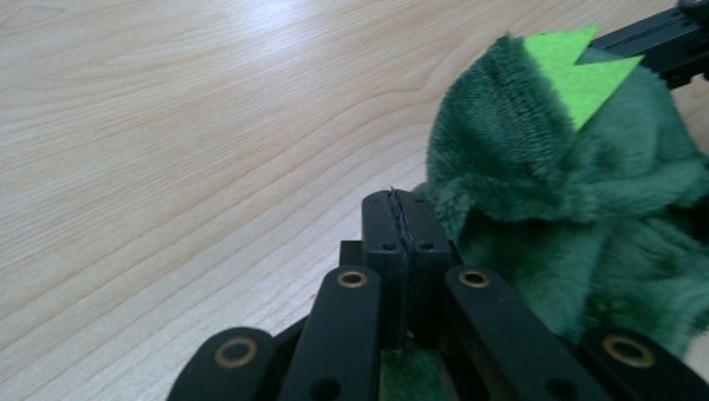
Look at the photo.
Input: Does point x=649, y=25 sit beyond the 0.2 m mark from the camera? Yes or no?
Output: No.
